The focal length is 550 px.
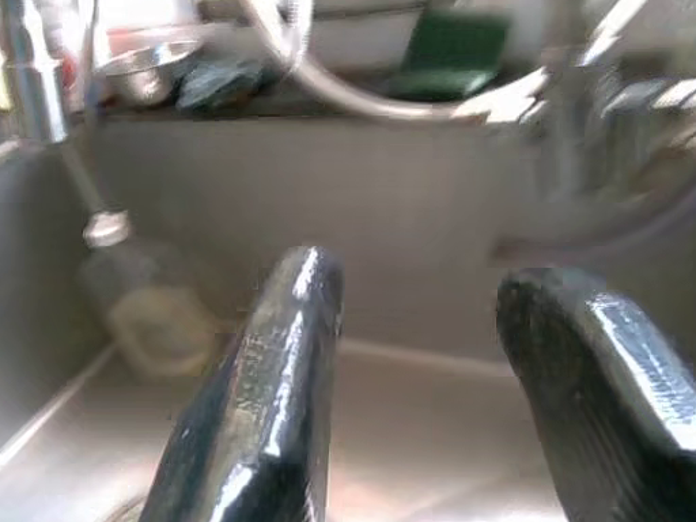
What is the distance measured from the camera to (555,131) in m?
0.191

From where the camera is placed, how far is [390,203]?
0.388 m

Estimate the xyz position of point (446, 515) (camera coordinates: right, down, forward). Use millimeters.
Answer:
(65, 168, 363)

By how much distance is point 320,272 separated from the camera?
0.085 m

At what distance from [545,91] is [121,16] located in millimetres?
378

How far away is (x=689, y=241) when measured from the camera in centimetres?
31.5

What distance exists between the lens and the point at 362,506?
1.244ft

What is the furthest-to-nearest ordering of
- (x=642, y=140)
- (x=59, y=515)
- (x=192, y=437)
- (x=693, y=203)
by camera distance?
(x=59, y=515)
(x=693, y=203)
(x=642, y=140)
(x=192, y=437)

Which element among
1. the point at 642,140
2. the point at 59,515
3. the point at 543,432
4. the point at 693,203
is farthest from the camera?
the point at 59,515

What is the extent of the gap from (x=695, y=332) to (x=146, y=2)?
459 millimetres

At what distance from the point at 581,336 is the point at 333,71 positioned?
0.327m

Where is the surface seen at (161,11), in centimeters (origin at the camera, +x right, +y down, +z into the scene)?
(-14.7, -19.7, 42.8)

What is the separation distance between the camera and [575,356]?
7.0 centimetres

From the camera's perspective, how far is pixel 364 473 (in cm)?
39.8

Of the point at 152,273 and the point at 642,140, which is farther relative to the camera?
the point at 152,273

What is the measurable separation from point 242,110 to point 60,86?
162 mm

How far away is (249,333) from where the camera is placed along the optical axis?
6.8 centimetres

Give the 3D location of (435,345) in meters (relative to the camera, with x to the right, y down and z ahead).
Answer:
(0.072, 0.069, 0.451)

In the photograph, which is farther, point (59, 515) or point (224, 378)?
point (59, 515)

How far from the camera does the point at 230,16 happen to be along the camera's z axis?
36.8cm

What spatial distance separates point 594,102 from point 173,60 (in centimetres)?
33.2

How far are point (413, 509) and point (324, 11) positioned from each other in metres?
0.330

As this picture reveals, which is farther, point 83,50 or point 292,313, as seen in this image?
point 83,50
